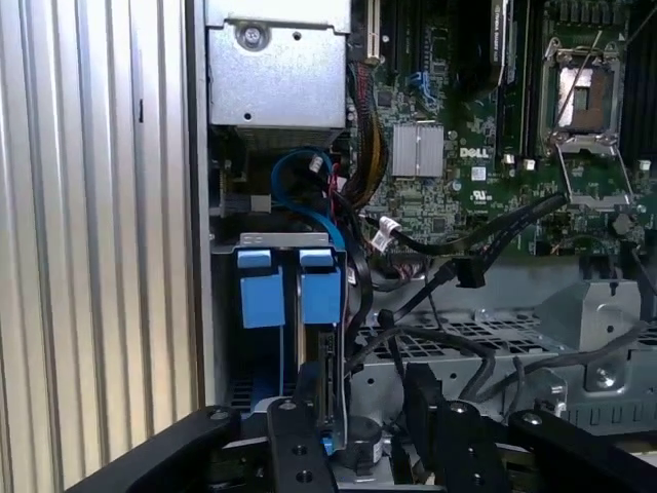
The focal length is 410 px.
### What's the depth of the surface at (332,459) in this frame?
Approximately 23.6 cm.

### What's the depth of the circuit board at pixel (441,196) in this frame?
Approximately 35.2 cm.

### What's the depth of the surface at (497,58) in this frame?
Approximately 27.2 cm.

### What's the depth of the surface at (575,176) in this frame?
Approximately 36.9 cm.

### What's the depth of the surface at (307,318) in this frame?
Approximately 20.9 cm.

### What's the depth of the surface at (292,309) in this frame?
Approximately 22.5 cm.

